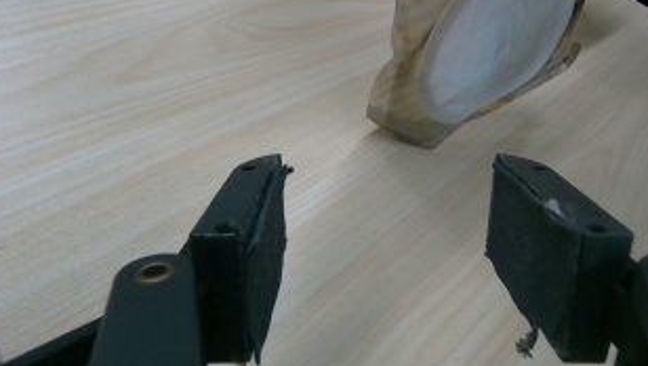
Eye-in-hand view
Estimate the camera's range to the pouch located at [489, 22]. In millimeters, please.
approximately 186 mm
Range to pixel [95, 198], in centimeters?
approximately 17.5 cm
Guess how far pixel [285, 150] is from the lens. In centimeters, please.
approximately 21.2 cm
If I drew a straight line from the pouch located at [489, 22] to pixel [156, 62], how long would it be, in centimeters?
approximately 16.0 cm
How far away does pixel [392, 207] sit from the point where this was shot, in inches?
approximately 8.1 in
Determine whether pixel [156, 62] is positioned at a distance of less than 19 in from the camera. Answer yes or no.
yes
